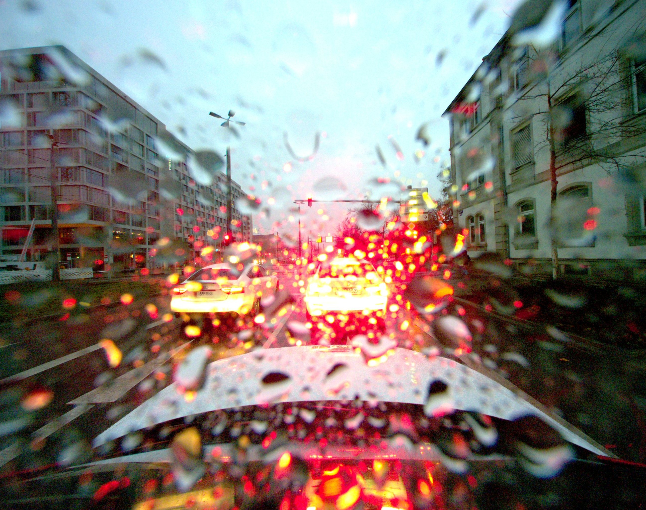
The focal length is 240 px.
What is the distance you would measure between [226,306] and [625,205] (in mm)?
12455

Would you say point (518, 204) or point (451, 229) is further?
point (451, 229)

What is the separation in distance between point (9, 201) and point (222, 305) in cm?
6247

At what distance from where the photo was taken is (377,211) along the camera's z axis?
16.8 metres

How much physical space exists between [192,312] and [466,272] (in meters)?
13.8

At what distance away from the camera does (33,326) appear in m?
5.74

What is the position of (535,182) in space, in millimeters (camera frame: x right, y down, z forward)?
(9683, -3276, 11247)

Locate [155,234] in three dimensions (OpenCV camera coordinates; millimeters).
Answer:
(-41831, -4496, 58767)

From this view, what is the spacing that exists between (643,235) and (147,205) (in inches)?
2716

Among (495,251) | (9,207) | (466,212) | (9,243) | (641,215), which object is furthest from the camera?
(9,243)

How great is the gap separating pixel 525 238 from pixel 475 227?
144 inches

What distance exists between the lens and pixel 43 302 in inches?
363

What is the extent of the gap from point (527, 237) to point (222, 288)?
14.2 m

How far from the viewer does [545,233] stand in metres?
10.9

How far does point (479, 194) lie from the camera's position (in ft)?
49.9

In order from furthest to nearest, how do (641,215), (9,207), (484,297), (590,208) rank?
(9,207)
(590,208)
(641,215)
(484,297)

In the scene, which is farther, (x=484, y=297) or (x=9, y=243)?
(x=9, y=243)

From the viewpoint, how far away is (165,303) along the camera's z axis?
516cm

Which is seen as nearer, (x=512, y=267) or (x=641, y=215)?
(x=641, y=215)

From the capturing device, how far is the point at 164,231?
5868 cm

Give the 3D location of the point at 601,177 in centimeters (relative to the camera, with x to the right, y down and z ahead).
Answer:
(968, -266, 854)

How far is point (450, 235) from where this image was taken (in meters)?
15.6

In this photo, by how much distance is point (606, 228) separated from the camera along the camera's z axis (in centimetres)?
844
